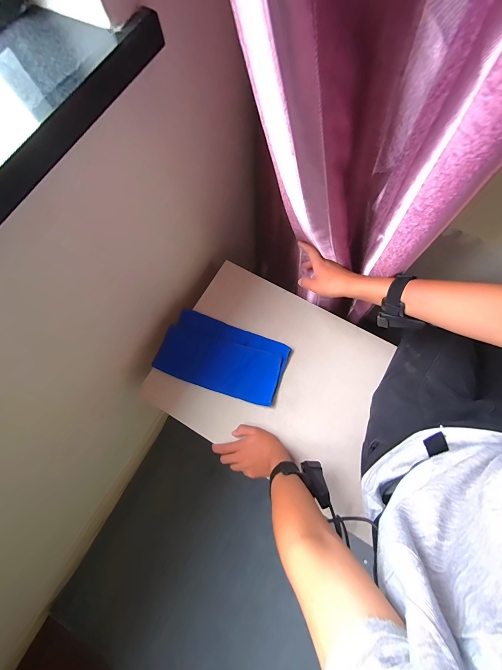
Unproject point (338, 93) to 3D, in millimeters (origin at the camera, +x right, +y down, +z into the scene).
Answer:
(73, -200, 218)

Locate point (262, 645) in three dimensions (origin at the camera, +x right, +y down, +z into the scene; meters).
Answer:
(0.042, 1.141, 0.968)

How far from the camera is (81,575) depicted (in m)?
0.954

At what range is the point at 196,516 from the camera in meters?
1.164

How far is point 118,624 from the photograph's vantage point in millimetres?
899

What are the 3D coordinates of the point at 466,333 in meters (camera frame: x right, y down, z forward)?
(0.289, -0.002, 0.352)

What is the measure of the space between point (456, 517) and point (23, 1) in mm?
725

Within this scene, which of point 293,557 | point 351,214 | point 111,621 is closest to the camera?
point 293,557

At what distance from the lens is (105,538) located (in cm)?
96.8

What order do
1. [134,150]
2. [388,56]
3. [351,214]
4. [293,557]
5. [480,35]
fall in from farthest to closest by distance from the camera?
[134,150]
[351,214]
[293,557]
[388,56]
[480,35]

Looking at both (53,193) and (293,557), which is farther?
(53,193)

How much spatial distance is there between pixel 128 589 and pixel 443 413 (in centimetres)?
123.2

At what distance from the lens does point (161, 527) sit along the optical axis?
1123 millimetres

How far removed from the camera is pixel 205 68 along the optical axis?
1.359 feet

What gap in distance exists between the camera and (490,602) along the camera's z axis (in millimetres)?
157

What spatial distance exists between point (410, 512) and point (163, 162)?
0.651 metres

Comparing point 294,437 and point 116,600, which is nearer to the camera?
point 294,437

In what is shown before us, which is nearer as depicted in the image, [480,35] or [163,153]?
[480,35]

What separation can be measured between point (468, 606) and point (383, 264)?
14.31 inches

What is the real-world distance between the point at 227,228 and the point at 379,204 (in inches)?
12.88

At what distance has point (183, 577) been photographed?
1.034m

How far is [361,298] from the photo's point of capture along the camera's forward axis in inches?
17.77

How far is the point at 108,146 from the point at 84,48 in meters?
0.209
